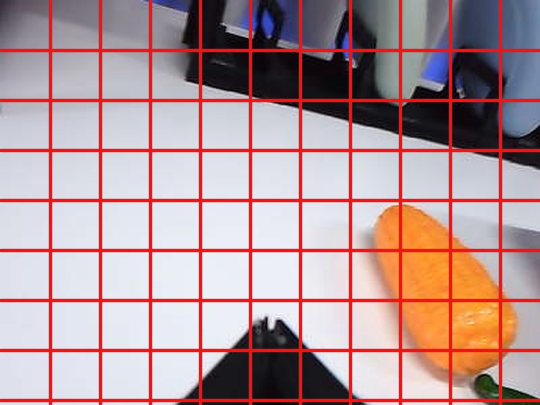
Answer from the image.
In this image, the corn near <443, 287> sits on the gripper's right.
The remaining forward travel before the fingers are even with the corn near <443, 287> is 16.6 cm.
